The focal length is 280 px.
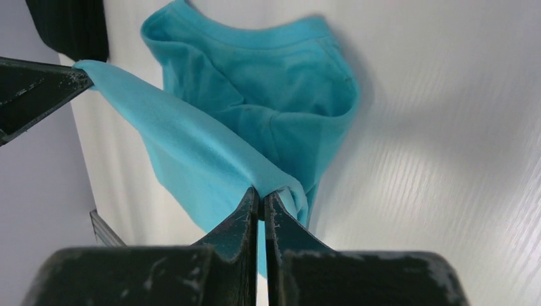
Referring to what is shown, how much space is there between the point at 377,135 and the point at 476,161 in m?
0.055

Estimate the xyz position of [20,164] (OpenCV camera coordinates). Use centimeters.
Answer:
(-59.5, 2.2, 64.7)

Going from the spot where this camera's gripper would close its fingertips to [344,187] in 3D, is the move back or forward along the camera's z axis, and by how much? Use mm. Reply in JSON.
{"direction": "forward", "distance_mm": 61}

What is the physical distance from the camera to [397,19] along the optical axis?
0.155 m

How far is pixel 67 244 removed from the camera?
78.9cm

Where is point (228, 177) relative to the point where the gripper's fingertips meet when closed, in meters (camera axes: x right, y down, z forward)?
(-0.020, -0.008, 0.006)

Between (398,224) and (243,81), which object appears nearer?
(398,224)

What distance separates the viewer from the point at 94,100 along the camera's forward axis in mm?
515

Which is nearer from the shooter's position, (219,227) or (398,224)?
(219,227)

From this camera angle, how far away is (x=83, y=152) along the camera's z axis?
26.57 inches

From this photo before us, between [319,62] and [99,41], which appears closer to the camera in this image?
[319,62]

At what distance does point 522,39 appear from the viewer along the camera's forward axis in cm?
12.6

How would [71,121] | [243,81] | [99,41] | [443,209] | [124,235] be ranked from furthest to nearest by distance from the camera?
[71,121] > [124,235] > [99,41] > [243,81] > [443,209]

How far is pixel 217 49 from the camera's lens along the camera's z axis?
25.2cm

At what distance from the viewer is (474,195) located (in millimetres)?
155

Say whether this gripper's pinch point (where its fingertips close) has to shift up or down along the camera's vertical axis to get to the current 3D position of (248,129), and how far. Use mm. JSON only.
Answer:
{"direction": "up", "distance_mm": 42}

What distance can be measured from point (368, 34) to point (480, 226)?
0.131m

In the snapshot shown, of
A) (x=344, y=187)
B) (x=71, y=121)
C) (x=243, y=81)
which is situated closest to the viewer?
(x=344, y=187)

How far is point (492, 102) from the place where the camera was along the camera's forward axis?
0.139 metres

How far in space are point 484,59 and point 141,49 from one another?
1.173 ft

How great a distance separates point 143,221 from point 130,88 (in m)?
0.389

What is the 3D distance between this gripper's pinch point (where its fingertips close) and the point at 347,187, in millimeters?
85

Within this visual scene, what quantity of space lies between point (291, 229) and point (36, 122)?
0.253 meters

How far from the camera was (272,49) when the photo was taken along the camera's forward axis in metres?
0.215

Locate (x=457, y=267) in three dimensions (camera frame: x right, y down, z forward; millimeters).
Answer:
(117, 71, 171)

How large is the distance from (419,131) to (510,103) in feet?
0.142

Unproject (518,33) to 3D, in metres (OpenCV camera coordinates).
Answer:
(0.114, -0.056, 0.126)
